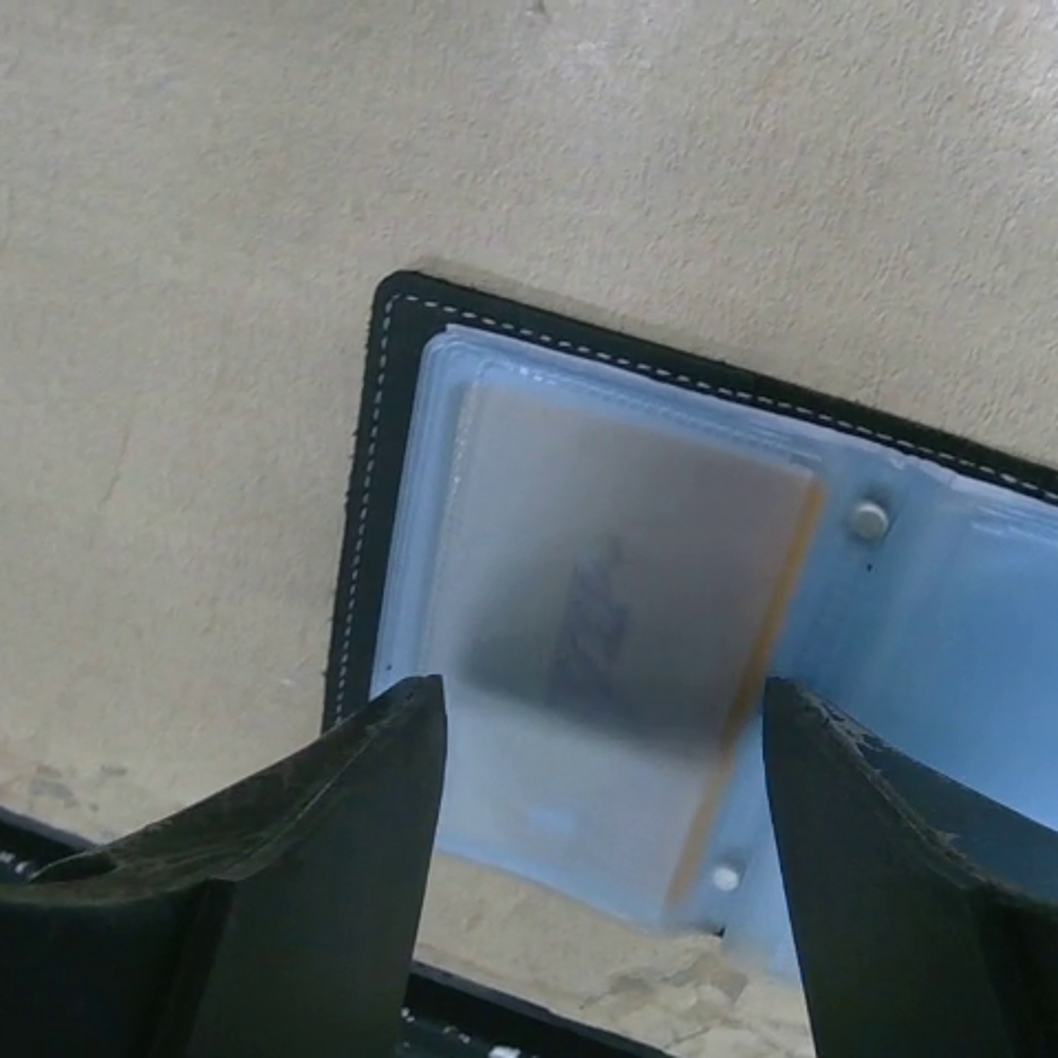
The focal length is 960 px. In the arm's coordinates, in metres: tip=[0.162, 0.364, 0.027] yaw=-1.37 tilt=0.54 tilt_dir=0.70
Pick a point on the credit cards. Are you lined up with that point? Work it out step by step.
Credit cards: pixel (633, 576)
Going straight down, the gripper lands at: (621, 676)
Gap right in the image ≈ 0.002 m
Gap up in the image ≈ 0.018 m
Image right, in the arm's axes = (cos(yaw), sin(yaw)) = (cos(-1.37), sin(-1.37)) = (0.199, -0.980)
Image up, in the arm's axes = (-sin(yaw), cos(yaw)) = (0.980, 0.199)
Move = gap right × image right + gap up × image up = 0.002 × (0.199, -0.980) + 0.018 × (0.980, 0.199) = (0.018, 0.002) m
Target = tip + move = (0.162, 0.364) + (0.018, 0.002) = (0.180, 0.366) m
Distance to move = √(0.018² + 0.002²) = 0.018 m
Lined up (within 0.02 m)? 0.018 < 0.02, so yes
